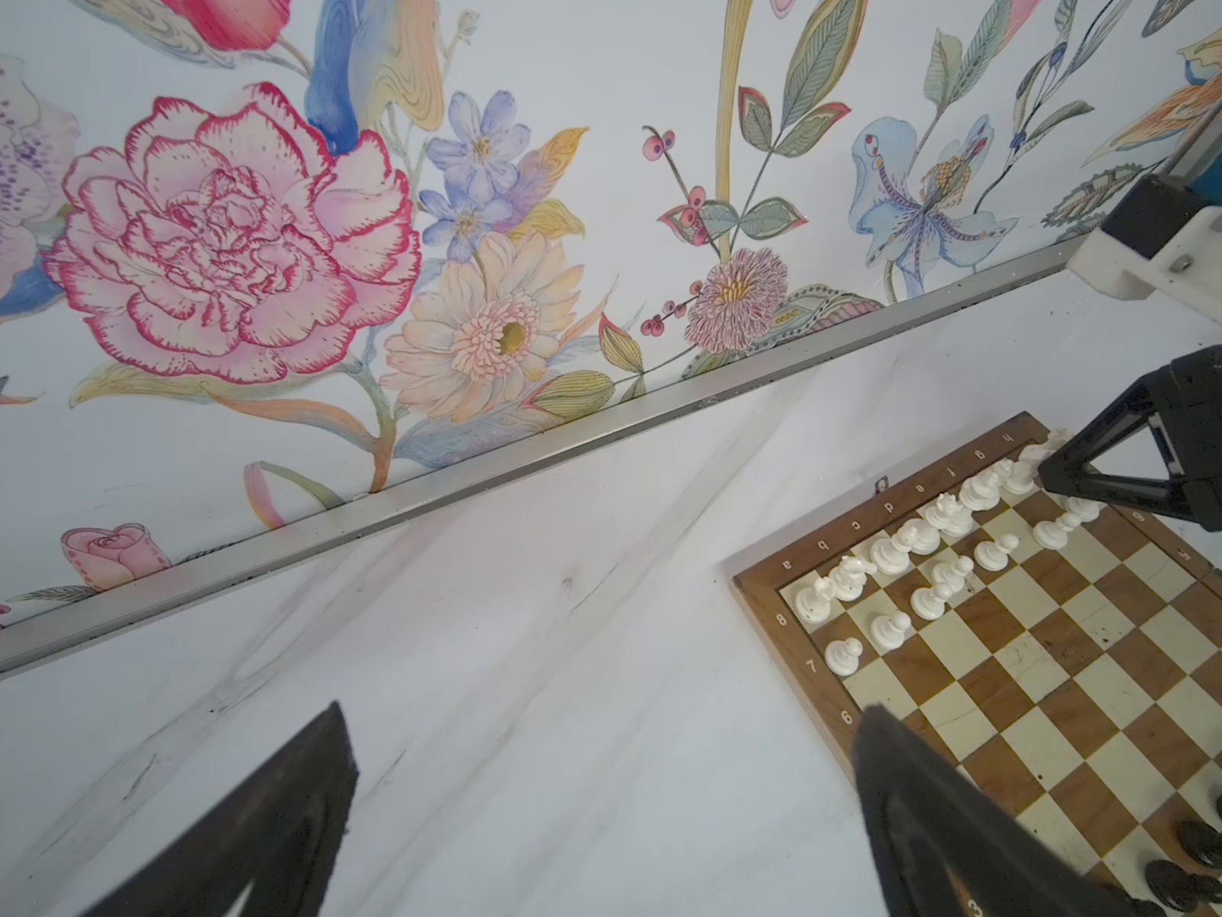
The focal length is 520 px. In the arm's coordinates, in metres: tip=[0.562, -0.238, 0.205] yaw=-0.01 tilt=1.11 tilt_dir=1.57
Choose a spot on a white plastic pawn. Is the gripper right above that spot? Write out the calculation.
White plastic pawn: pixel (812, 603)
Going straight down, the gripper lands at: (615, 818)
Error right in the picture ≈ 0.109 m
Error up in the picture ≈ 0.087 m
Picture right, in the arm's axes = (cos(yaw), sin(yaw)) = (cos(-0.01), sin(-0.01)) = (1.000, -0.010)
Picture up, in the arm's axes = (-sin(yaw), cos(yaw)) = (0.010, 1.000)
Move = error right × picture right + error up × picture up = 0.109 × (1.000, -0.010) + 0.087 × (0.010, 1.000) = (0.110, 0.086) m
New position = tip + move = (0.562, -0.238) + (0.110, 0.086) = (0.672, -0.152) m
Length of the move = √(0.110² + 0.086²) = 0.140 m
Lined up (within 0.02 m)? 0.140 ≥ 0.02, so no
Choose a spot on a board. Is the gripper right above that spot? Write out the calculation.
Board: pixel (1102, 676)
Going straight down, the gripper lands at: (615, 818)
Error right in the picture ≈ 0.247 m
Error up in the picture ≈ 0.049 m
Picture right, in the arm's axes = (cos(yaw), sin(yaw)) = (cos(-0.01), sin(-0.01)) = (1.000, -0.010)
Picture up, in the arm's axes = (-sin(yaw), cos(yaw)) = (0.010, 1.000)
Move = error right × picture right + error up × picture up = 0.247 × (1.000, -0.010) + 0.049 × (0.010, 1.000) = (0.247, 0.047) m
New position = tip + move = (0.562, -0.238) + (0.247, 0.047) = (0.809, -0.191) m
Length of the move = √(0.247² + 0.047²) = 0.251 m
Lined up (within 0.02 m)? 0.251 ≥ 0.02, so no
